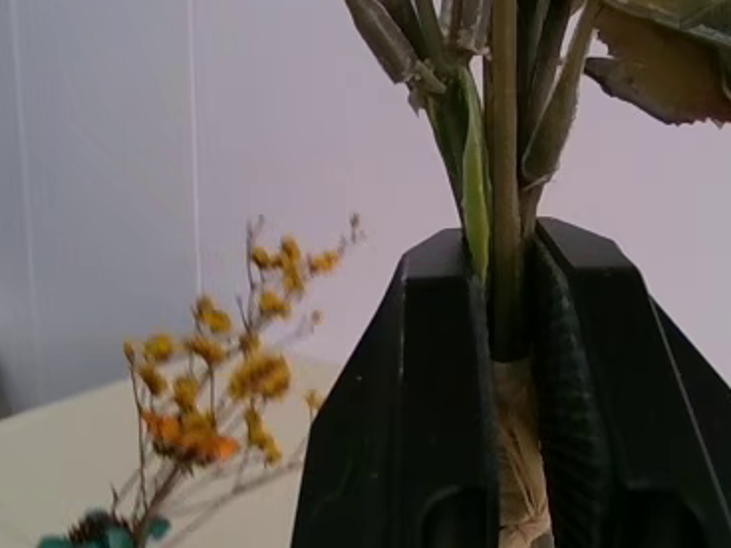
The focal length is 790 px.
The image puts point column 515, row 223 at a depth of 9 centimeters.
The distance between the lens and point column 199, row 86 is 87 centimeters.
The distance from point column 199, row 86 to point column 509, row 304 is 83 centimeters.
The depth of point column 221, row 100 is 85 centimeters.
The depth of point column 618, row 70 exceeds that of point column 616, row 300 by 3 centimeters.
